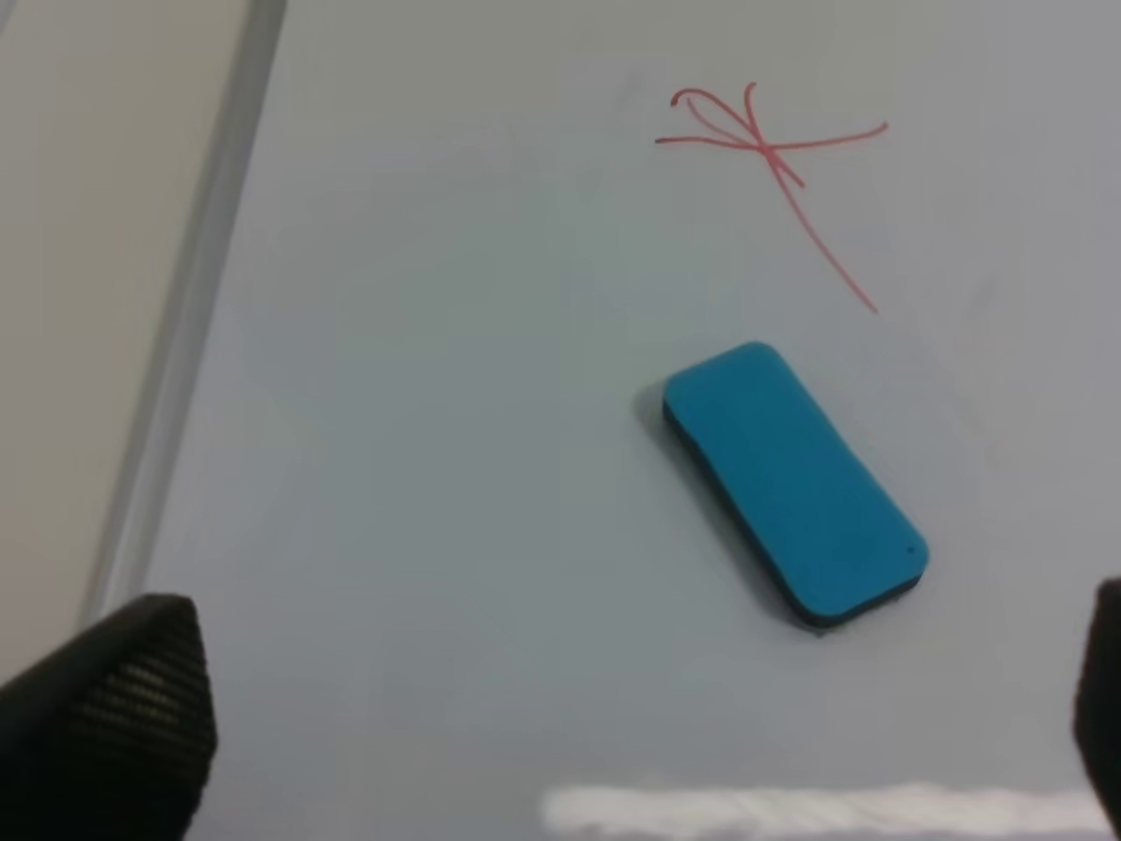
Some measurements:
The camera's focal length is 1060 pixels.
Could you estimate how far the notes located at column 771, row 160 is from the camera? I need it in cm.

44.9 centimeters

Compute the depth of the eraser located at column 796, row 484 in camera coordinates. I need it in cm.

36.9 centimeters

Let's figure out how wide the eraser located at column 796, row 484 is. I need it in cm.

4.7 centimeters

